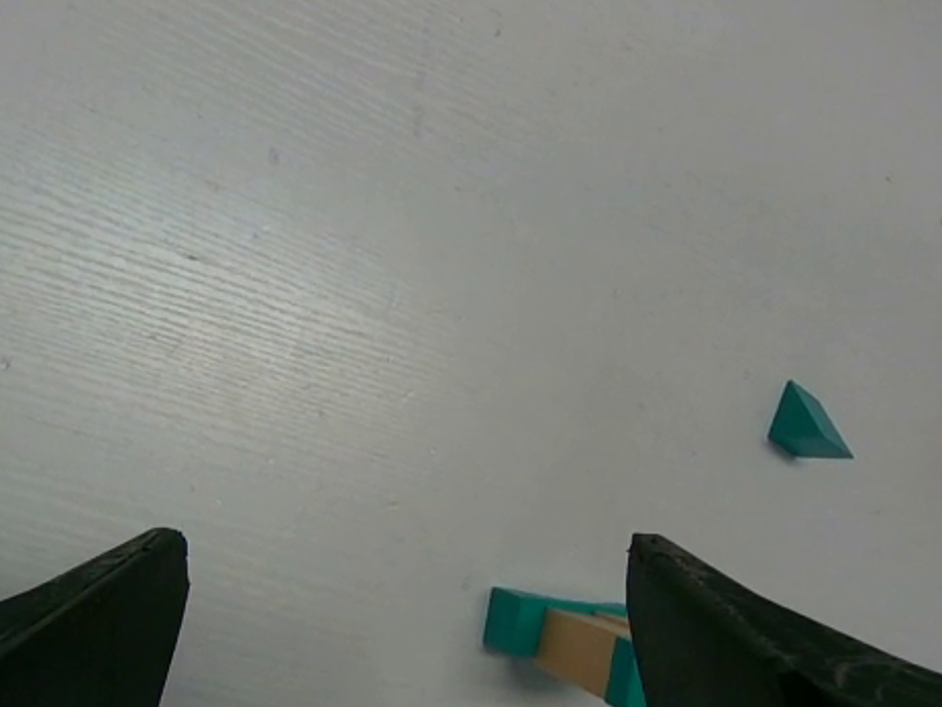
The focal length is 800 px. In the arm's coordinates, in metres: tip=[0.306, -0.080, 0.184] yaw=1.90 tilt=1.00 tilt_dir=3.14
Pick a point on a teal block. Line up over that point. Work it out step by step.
Teal block: at (802, 430)
Where the gripper would land: (214, 517)
Gap right in the image ~ 0.288 m
Gap up in the image ~ 0.041 m
Image right, in the arm's axes = (cos(yaw), sin(yaw)) = (cos(1.90), sin(1.90)) = (-0.323, 0.946)
Image up, in the arm's axes = (-sin(yaw), cos(yaw)) = (-0.946, -0.323)
Move = gap right * image right + gap up * image up = 0.288 * (-0.323, 0.946) + 0.041 * (-0.946, -0.323) = (-0.132, 0.259) m
New position = tip + move = (0.306, -0.080) + (-0.132, 0.259) = (0.174, 0.179) m
Length of the move = sqrt((-0.132)**2 + 0.259**2) = 0.291 m
Lined up before moving (within 0.02 m)? 0.291 >= 0.02, so no
